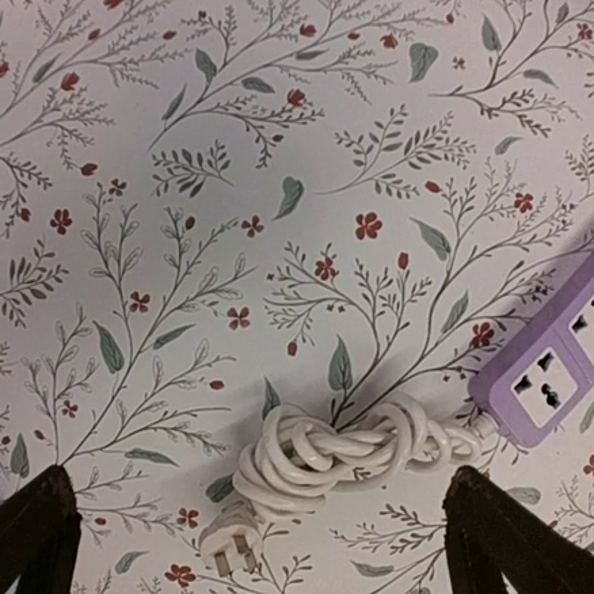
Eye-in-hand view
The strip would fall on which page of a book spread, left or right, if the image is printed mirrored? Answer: left
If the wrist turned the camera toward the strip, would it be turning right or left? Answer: right
